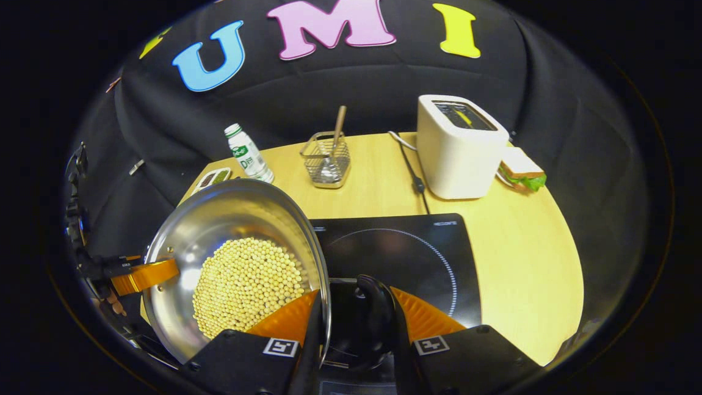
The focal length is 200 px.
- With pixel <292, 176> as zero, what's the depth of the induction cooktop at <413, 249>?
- That's about -0.26 m.
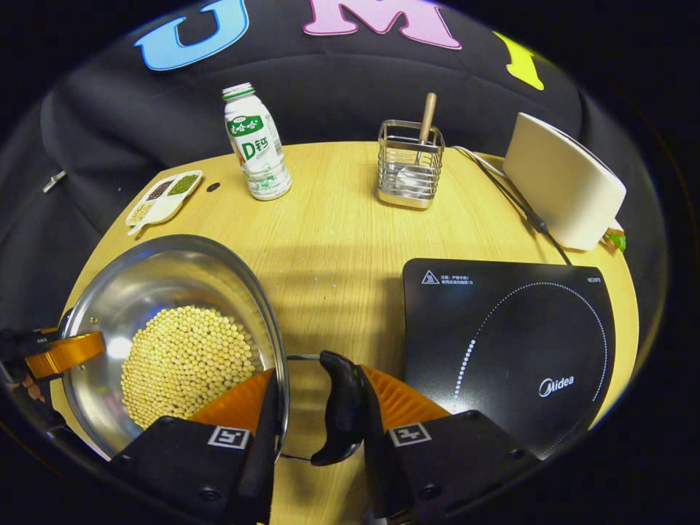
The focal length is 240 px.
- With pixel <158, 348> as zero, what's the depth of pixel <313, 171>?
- That's about 0.22 m.
